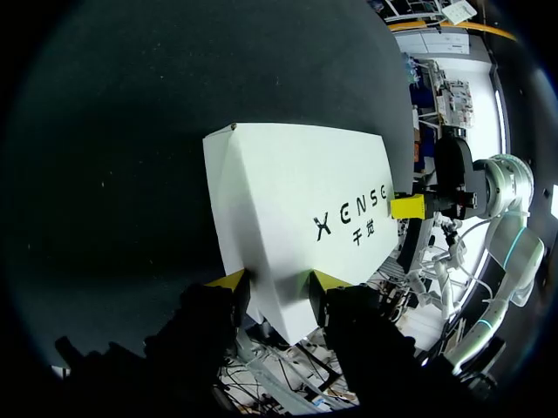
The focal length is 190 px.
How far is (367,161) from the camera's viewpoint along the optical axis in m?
0.16

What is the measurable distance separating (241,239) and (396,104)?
46.6cm

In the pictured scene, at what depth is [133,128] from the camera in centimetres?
8.2

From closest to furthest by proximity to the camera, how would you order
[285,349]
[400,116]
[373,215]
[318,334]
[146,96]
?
[146,96]
[373,215]
[400,116]
[285,349]
[318,334]

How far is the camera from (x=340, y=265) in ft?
0.41

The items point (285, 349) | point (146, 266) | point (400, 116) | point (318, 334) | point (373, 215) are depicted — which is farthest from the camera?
point (318, 334)

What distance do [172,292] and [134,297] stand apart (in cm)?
3.4

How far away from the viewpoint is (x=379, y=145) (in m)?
0.18

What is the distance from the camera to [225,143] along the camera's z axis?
91mm

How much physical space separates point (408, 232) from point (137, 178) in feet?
4.58

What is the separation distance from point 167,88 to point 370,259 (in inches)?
8.81

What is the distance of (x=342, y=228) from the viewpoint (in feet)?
0.42

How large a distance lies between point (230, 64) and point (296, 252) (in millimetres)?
146

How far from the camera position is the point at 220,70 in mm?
107

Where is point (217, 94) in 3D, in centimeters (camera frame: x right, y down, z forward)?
(-4.6, -8.0, 11.1)

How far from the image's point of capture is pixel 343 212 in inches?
5.04

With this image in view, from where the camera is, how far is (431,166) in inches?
120.43

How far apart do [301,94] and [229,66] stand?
0.08m

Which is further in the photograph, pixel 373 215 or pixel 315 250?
pixel 373 215

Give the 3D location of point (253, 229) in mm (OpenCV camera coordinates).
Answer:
(-14, 13, 91)

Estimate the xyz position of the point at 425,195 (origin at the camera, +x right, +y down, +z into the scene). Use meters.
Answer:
(0.150, -0.009, 0.146)

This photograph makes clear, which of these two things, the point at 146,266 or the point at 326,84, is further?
the point at 326,84

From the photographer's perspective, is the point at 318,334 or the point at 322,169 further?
the point at 318,334
